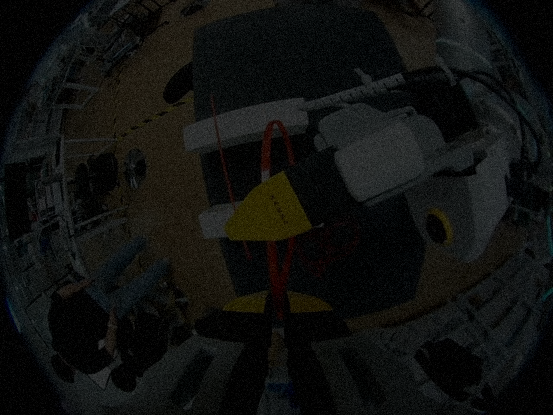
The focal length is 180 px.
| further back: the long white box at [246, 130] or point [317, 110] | Point [317, 110]. |
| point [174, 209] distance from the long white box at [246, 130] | 1.31 m. |
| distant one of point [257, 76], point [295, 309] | Point [257, 76]. |
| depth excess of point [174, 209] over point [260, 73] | 0.95 m. |
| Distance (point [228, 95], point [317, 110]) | 0.25 m. |
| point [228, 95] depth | 0.42 m. |
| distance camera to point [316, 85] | 0.40 m. |
